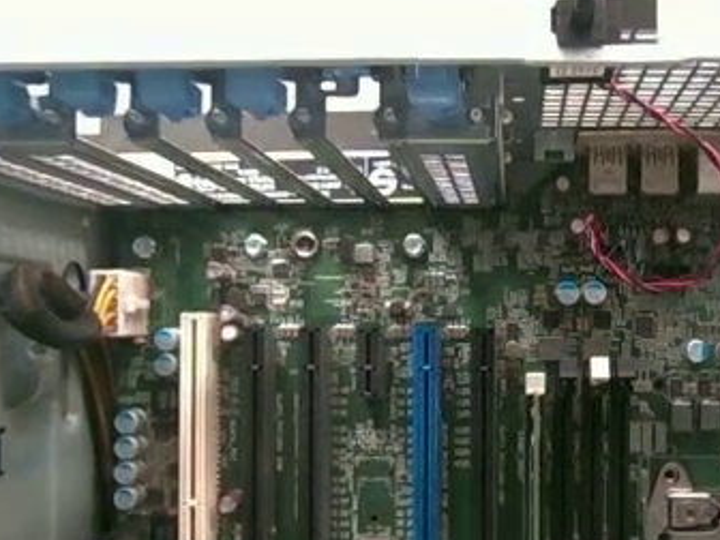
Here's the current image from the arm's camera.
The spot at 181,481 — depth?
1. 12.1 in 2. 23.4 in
1

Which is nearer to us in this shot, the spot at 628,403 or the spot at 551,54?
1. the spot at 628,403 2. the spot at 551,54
2

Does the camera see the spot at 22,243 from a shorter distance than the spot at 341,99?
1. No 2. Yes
1

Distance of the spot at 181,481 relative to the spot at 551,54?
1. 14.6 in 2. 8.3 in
2

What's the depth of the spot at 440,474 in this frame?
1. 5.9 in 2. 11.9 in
2

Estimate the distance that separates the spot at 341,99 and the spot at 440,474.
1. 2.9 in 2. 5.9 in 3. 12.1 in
2

